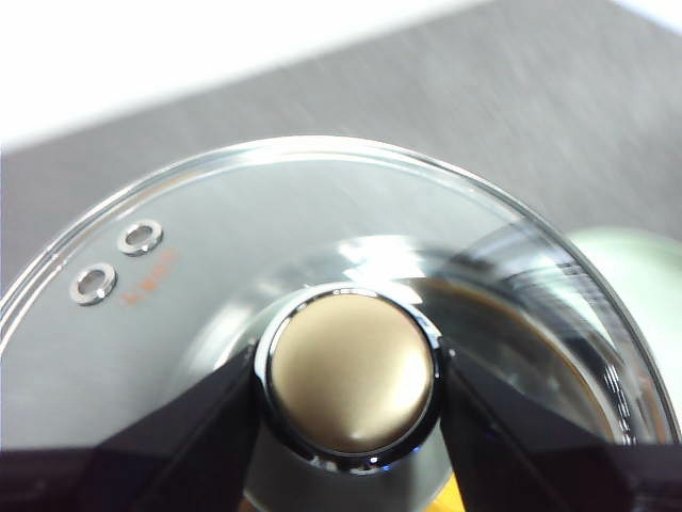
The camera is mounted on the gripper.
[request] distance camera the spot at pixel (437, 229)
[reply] The spot at pixel (437, 229) sits about 18.9 centimeters away.
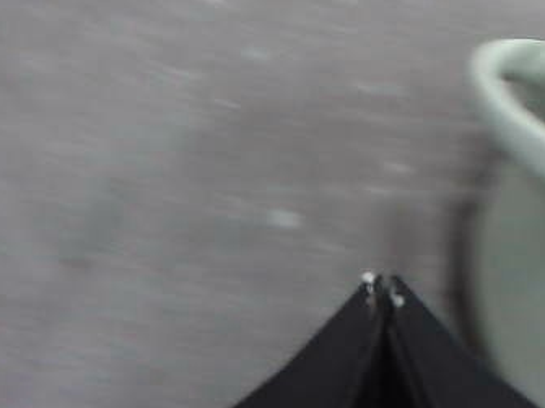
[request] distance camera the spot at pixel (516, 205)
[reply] The spot at pixel (516, 205) sits about 24.6 centimeters away.
